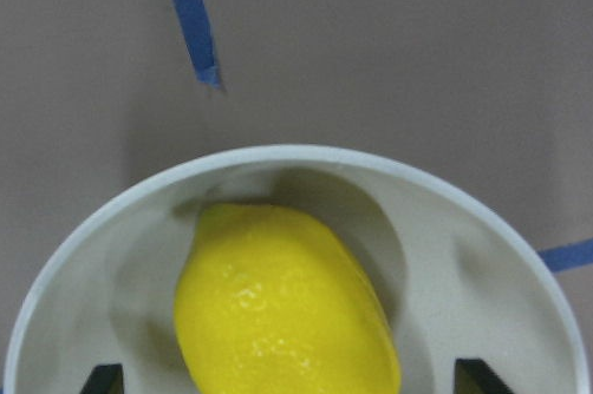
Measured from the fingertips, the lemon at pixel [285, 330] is 0.9 in away.
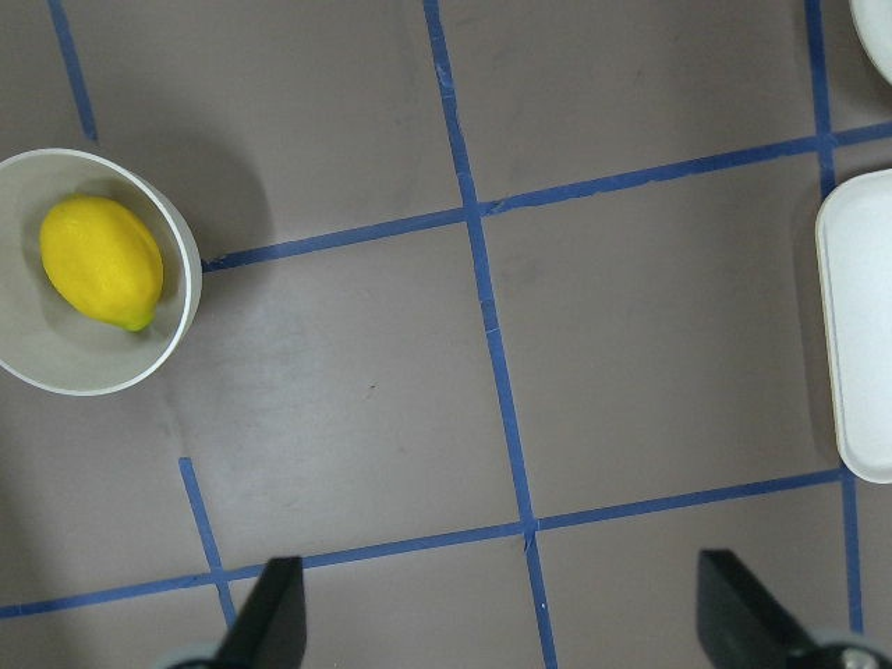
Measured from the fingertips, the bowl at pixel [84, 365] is 14.6 in away.
